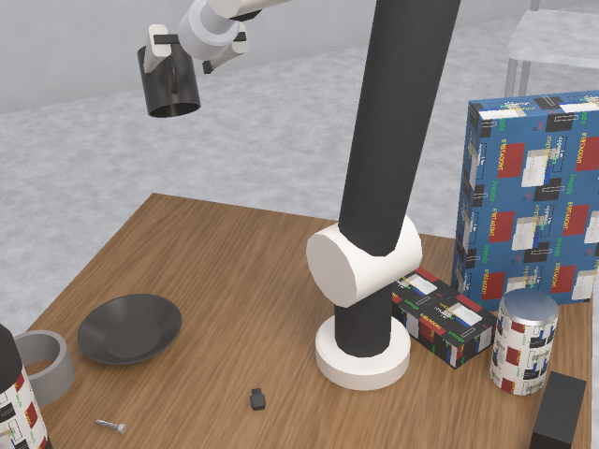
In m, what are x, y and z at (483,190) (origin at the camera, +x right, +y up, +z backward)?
(0.227, 0.042, -0.902)

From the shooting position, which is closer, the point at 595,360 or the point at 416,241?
the point at 416,241

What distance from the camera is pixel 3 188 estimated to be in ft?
8.499

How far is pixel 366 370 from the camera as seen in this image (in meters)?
0.891

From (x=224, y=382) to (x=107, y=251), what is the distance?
0.361 meters

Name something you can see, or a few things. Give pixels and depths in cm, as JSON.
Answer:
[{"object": "box", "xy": [529, 198], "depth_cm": 91.6}, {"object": "mug", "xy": [170, 85], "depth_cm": 108.8}, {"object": "block", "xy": [558, 412], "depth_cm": 80.7}, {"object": "plate", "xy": [129, 328], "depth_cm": 101.6}]

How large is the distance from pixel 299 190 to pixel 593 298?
1.005 m

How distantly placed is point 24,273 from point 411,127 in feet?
5.798

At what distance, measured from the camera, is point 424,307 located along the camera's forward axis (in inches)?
38.34

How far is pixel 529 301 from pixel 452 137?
197.9 centimetres

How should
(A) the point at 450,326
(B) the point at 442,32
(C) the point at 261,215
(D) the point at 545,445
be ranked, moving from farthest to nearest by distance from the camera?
(C) the point at 261,215 → (A) the point at 450,326 → (D) the point at 545,445 → (B) the point at 442,32

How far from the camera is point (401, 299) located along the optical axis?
3.242 feet

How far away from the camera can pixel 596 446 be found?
1585mm

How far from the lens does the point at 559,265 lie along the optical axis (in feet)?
3.225

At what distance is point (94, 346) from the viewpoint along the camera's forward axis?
0.979 meters

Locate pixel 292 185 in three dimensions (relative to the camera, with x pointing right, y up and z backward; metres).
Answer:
(-0.024, 0.134, -2.525)

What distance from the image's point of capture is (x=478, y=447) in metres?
0.833

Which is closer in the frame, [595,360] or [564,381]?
[564,381]
